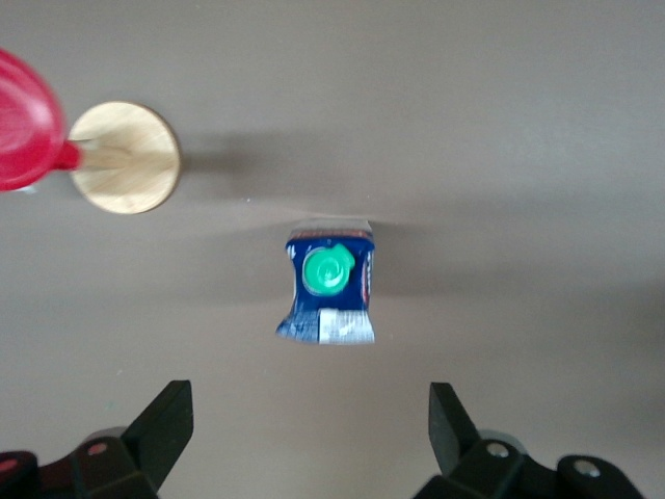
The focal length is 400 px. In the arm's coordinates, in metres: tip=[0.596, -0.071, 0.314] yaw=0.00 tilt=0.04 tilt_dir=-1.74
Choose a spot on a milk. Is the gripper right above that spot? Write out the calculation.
Milk: pixel (330, 292)
Where the gripper would land: (322, 320)
Offset right in the image: about 0.007 m
Offset up in the image: about 0.020 m
Image right, in the arm's axes = (cos(yaw), sin(yaw)) = (cos(0.00), sin(0.00)) = (1.000, 0.000)
Image up, in the arm's axes = (-sin(yaw), cos(yaw)) = (0.000, 1.000)
Move = offset right * image right + offset up * image up = 0.007 * (1.000, 0.000) + 0.020 * (0.000, 1.000) = (0.007, 0.020) m
Goal = tip + move = (0.596, -0.071) + (0.007, 0.020) = (0.603, -0.051) m
Distance to move = sqrt(0.007^2 + 0.020^2) = 0.021 m
Lined up (within 0.02 m)? 0.021 >= 0.02, so no
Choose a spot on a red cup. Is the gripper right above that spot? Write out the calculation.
Red cup: pixel (21, 119)
Where the gripper would land: (322, 320)
Offset right in the image: about -0.139 m
Offset up in the image: about 0.125 m
Image right, in the arm's axes = (cos(yaw), sin(yaw)) = (cos(0.00), sin(0.00)) = (1.000, 0.000)
Image up, in the arm's axes = (-sin(yaw), cos(yaw)) = (0.000, 1.000)
Move = offset right * image right + offset up * image up = -0.139 * (1.000, 0.000) + 0.125 * (0.000, 1.000) = (-0.139, 0.125) m
Goal = tip + move = (0.596, -0.071) + (-0.139, 0.125) = (0.457, 0.054) m
Distance to move = sqrt((-0.139)^2 + 0.125^2) = 0.187 m
Lined up (within 0.02 m)? 0.187 >= 0.02, so no
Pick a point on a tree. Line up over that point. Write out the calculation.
Tree: pixel (128, 158)
Where the gripper would land: (322, 320)
Offset right in the image: about -0.223 m
Offset up in the image: about 0.135 m
Image right, in the arm's axes = (cos(yaw), sin(yaw)) = (cos(0.00), sin(0.00)) = (1.000, 0.000)
Image up, in the arm's axes = (-sin(yaw), cos(yaw)) = (0.000, 1.000)
Move = offset right * image right + offset up * image up = -0.223 * (1.000, 0.000) + 0.135 * (0.000, 1.000) = (-0.223, 0.135) m
Goal = tip + move = (0.596, -0.071) + (-0.223, 0.135) = (0.373, 0.064) m
Distance to move = sqrt((-0.223)^2 + 0.135^2) = 0.261 m
Lined up before moving (within 0.02 m)? 0.261 >= 0.02, so no
